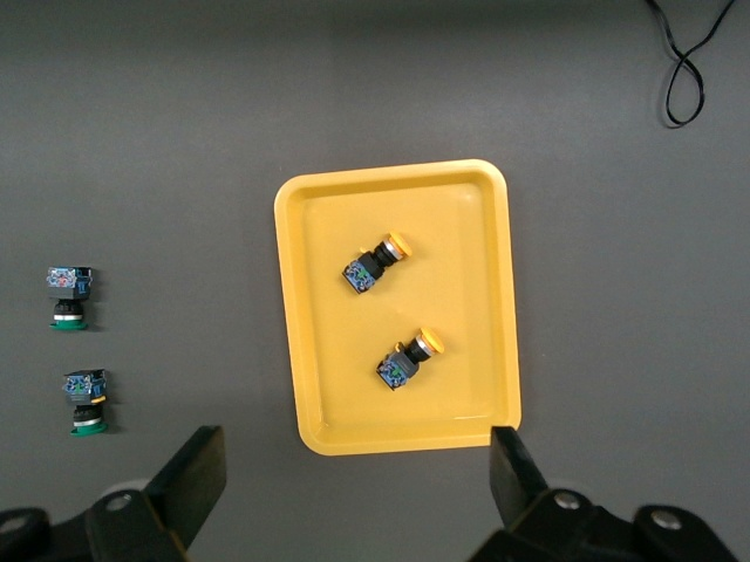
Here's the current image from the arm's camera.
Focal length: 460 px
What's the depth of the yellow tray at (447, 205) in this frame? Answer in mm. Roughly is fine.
~538 mm.

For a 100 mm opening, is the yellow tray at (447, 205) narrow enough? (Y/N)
N.

